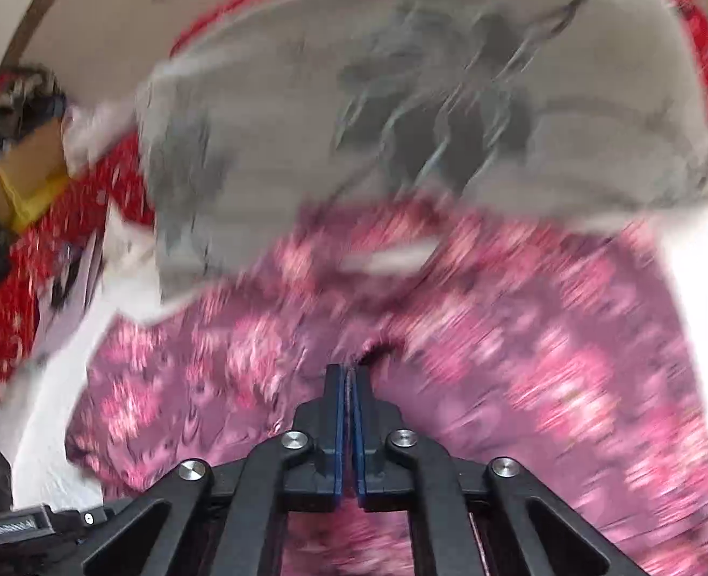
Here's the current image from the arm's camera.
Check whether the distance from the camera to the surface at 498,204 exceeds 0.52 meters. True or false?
False.
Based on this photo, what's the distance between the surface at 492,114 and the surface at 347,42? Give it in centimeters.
12.0
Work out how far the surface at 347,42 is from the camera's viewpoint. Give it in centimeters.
19.9
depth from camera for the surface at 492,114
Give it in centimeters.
19.3
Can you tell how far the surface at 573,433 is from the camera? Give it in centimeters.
12.0
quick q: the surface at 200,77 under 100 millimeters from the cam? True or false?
False.
